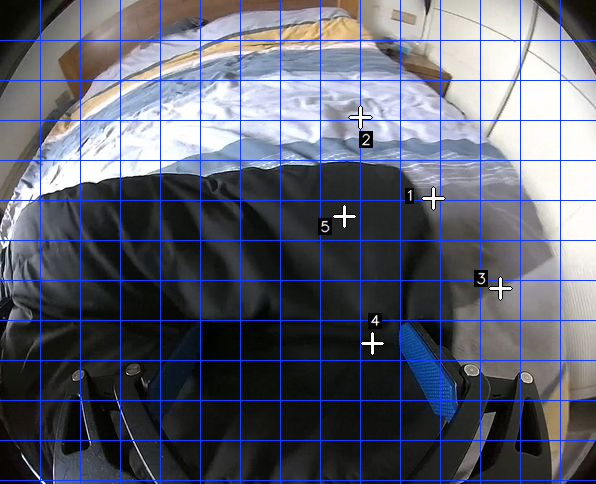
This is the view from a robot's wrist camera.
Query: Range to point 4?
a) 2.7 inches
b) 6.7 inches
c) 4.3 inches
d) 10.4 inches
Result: c
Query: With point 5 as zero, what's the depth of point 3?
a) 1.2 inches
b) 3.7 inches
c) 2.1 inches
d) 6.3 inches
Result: b
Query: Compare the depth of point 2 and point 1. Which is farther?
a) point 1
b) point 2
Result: b
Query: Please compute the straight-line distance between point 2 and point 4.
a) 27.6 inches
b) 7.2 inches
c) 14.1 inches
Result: c
